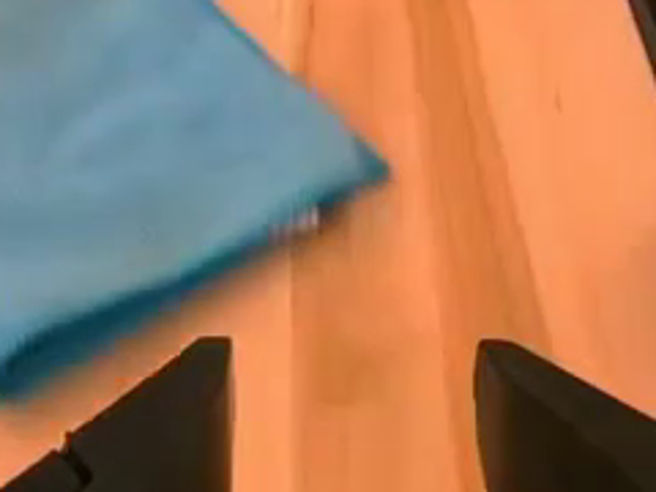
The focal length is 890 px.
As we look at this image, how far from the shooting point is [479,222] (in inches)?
11.29

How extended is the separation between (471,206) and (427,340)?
5.4cm

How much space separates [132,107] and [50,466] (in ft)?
0.743

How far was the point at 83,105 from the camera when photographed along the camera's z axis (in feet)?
0.926

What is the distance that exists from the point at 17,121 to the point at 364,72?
12.2cm

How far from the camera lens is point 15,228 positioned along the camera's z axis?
0.251 metres

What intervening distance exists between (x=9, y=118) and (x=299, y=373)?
0.123m

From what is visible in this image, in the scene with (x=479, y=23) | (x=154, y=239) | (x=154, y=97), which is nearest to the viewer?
(x=154, y=239)

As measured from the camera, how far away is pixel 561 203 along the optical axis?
0.978 ft

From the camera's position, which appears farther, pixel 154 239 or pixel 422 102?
pixel 422 102

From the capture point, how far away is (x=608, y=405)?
0.087 metres

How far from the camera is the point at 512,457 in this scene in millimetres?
94

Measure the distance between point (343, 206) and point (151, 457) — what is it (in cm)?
20.9

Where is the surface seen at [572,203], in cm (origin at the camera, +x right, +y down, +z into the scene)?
(8.1, -1.4, 29.9)

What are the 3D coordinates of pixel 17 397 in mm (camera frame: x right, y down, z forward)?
(-80, 39, 223)

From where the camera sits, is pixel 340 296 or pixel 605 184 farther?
pixel 605 184

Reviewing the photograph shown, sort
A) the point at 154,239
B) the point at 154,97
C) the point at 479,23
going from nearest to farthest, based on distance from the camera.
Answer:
the point at 154,239, the point at 154,97, the point at 479,23

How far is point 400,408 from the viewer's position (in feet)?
0.800

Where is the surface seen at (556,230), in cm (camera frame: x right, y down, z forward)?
(7.3, -0.5, 29.1)

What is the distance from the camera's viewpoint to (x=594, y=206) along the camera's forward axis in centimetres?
30.0

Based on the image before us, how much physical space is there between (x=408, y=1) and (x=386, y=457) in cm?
18.7

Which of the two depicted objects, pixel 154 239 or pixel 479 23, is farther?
pixel 479 23

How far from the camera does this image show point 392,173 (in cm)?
29.2
